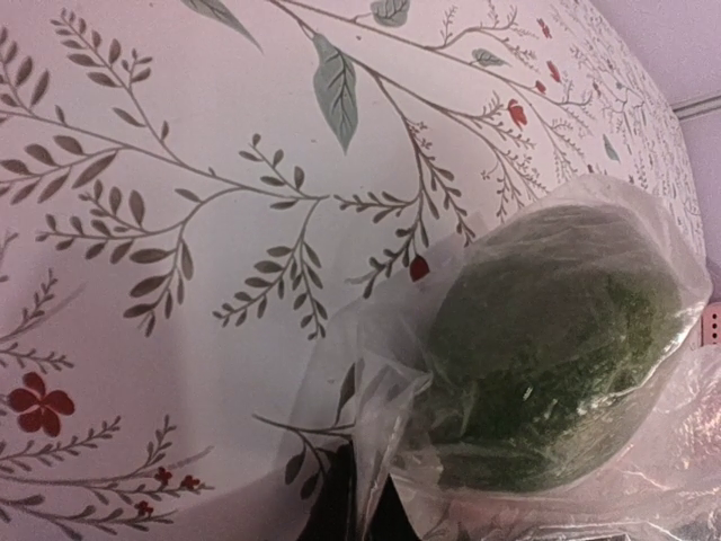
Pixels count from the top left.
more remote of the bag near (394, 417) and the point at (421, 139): the point at (421, 139)
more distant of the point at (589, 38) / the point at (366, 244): the point at (589, 38)
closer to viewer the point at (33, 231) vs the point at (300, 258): the point at (33, 231)
